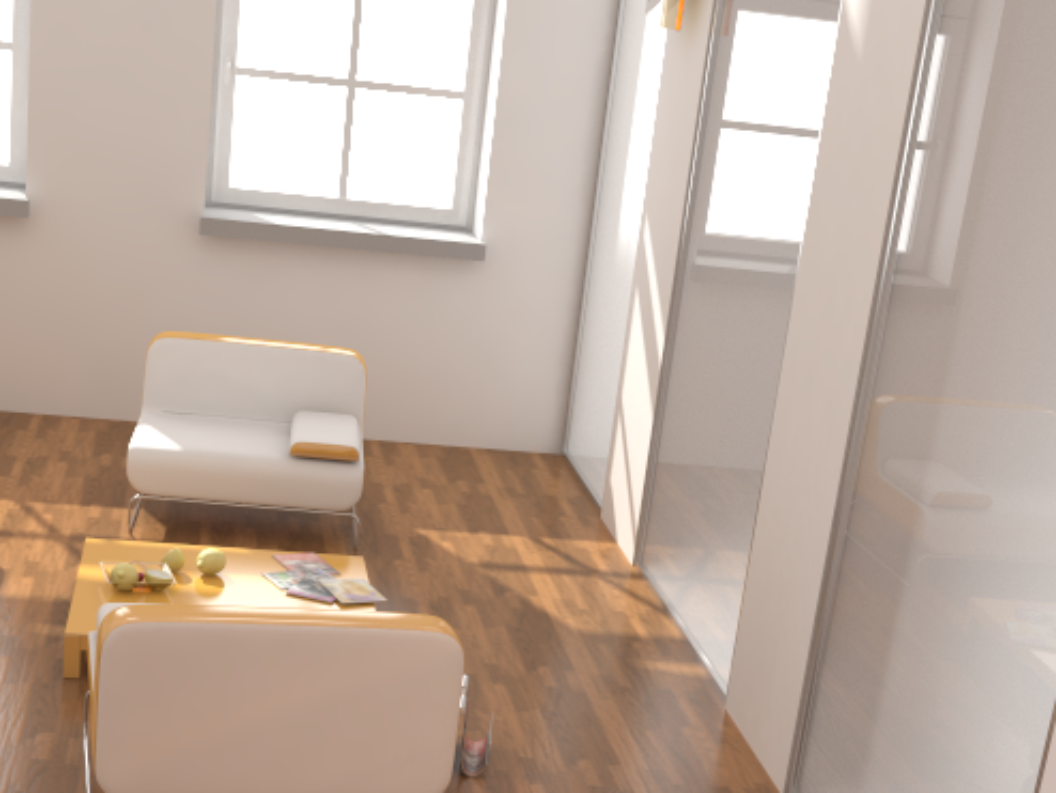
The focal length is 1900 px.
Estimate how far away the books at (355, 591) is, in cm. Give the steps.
Opposite edges: (317, 582), (385, 601)
Physical size ~ 24.3 cm
Size in pixels = sqrt((385 - 317)**2 + (601 - 582)**2) = 71 px
Distance from the camera = focal length * physical size / size in pixels = 1900 * 24.3 / 71 = 650.3 cm
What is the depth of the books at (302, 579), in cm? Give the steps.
Opposite edges: (269, 580), (340, 575)
Physical size ~ 24.7 cm
Size in pixels = sqrt((340 - 269)**2 + (580 - 575)**2) = 71 px
Distance from the camera = focal length * physical size / size in pixels = 1900 * 24.7 / 71 = 661.0 cm
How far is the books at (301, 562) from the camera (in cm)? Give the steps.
Opposite edges: (275, 560), (333, 567)
Physical size ~ 20.7 cm
Size in pixels = sqrt((333 - 275)**2 + (567 - 560)**2) = 58 px
Distance from the camera = focal length * physical size / size in pixels = 1900 * 20.7 / 58 = 678.1 cm
